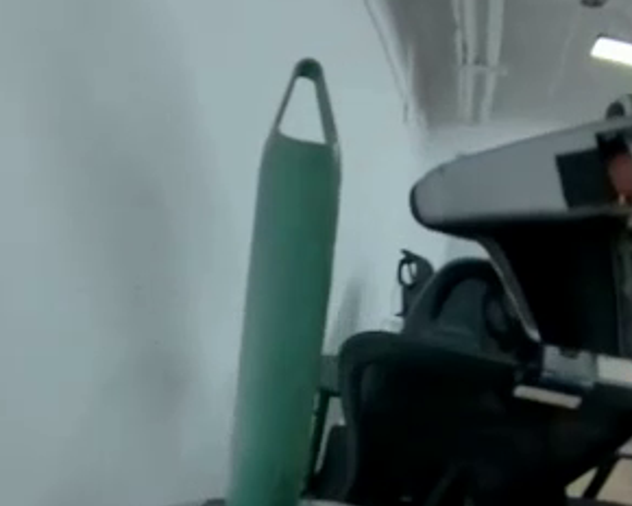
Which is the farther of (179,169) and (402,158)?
(402,158)

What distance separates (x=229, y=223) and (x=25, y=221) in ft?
1.265

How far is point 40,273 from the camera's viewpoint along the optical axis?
0.297 meters

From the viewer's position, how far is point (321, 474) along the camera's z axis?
86.0cm

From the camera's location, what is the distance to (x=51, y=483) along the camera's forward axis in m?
0.271

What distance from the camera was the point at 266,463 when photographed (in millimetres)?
74

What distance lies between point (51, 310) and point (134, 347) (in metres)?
0.149

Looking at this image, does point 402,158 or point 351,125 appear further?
point 402,158

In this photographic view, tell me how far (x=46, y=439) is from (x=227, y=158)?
0.554 meters

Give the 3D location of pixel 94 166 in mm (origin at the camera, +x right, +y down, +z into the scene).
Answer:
(-268, -124, 363)

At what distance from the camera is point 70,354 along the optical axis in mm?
327

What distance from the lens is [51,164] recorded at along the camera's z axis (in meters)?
0.308

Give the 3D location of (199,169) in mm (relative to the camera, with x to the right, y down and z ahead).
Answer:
(-191, -149, 546)

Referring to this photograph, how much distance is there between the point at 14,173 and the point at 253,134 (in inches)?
19.00

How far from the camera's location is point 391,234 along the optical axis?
2.105 metres

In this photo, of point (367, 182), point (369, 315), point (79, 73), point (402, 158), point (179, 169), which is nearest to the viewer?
point (79, 73)

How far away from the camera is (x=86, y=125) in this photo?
13.67 inches

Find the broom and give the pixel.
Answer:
(277, 288)
